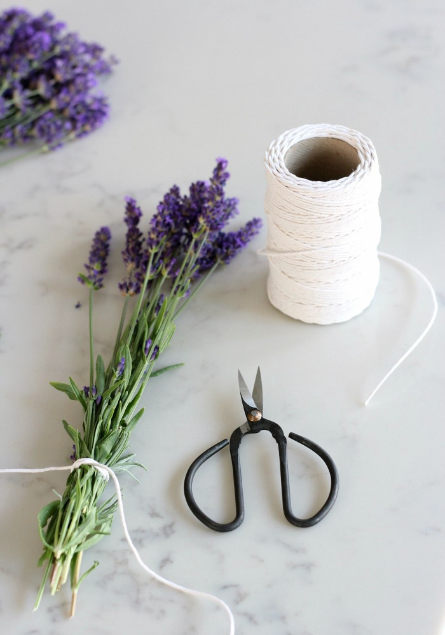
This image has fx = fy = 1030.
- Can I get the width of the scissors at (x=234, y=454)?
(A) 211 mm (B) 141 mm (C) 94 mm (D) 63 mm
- C
